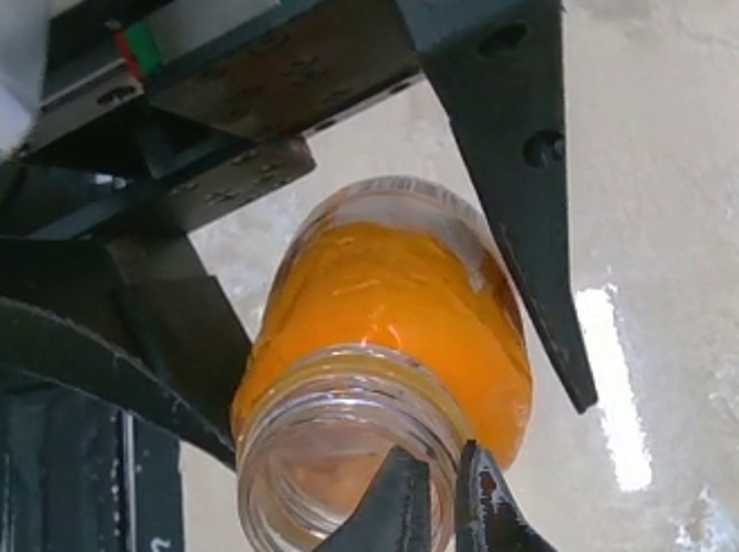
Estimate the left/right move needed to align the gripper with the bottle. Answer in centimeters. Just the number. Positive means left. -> 0.9
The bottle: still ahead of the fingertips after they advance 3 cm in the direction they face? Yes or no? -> no
